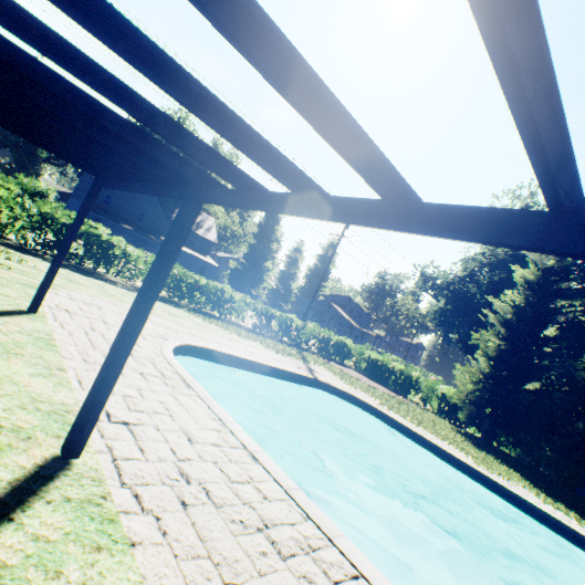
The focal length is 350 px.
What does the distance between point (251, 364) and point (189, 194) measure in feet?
32.0

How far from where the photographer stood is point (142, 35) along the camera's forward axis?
1.66 metres

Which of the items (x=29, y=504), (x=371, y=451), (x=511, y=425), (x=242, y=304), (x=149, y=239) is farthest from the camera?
(x=149, y=239)

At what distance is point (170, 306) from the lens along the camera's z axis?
16.4 metres

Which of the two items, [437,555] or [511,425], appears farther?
[511,425]

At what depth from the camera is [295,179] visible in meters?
2.50

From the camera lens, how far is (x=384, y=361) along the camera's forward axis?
27.4m

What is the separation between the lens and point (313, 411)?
15428 mm

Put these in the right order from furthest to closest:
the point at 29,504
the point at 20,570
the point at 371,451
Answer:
the point at 371,451, the point at 29,504, the point at 20,570

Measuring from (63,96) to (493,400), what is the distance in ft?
71.5

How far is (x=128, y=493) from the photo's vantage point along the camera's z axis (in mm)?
3472

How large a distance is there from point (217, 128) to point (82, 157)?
479 centimetres

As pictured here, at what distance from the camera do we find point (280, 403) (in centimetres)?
1426

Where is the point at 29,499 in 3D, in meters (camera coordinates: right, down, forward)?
(-2.12, 1.65, 2.88)

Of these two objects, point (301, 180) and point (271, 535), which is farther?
point (271, 535)

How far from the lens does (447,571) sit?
10.8 metres

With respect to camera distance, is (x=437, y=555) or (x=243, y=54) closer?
(x=243, y=54)

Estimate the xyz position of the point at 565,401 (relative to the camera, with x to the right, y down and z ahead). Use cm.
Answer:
(1242, 493, 1695)

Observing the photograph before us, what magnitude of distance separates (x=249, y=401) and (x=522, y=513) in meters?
9.01

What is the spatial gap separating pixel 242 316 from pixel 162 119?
19.5m

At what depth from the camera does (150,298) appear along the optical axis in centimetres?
363

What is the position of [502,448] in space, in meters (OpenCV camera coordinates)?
(12.05, 8.91, 21.45)

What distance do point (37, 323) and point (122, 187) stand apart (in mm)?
3185
